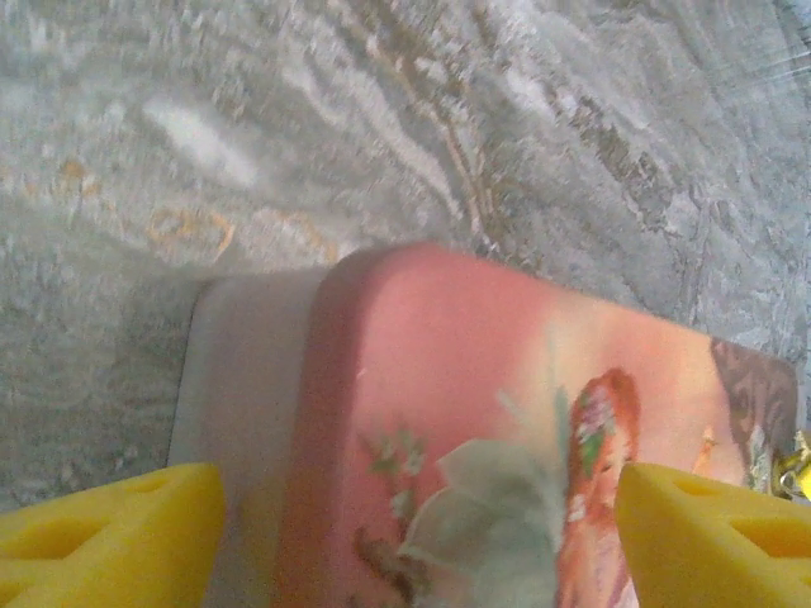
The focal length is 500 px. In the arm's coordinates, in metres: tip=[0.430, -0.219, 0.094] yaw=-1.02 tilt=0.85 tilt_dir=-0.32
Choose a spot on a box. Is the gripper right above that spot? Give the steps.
Box: at (480, 369)
Where the gripper would land: (418, 491)
Error right in the image ≈ 0.001 m
Error up in the image ≈ 0.024 m
Image right, in the arm's axes = (cos(yaw), sin(yaw)) = (cos(-1.02), sin(-1.02)) = (0.523, -0.852)
Image up, in the arm's axes = (-sin(yaw), cos(yaw)) = (0.852, 0.523)
Move = error right × image right + error up × image up = 0.001 × (0.523, -0.852) + 0.024 × (0.852, 0.523) = (0.021, 0.012) m
New position = tip + move = (0.430, -0.219) + (0.021, 0.012) = (0.451, -0.207) m
Distance to move = √(0.021² + 0.012²) = 0.024 m
Lined up (within 0.02 m)? 0.024 ≥ 0.02, so no
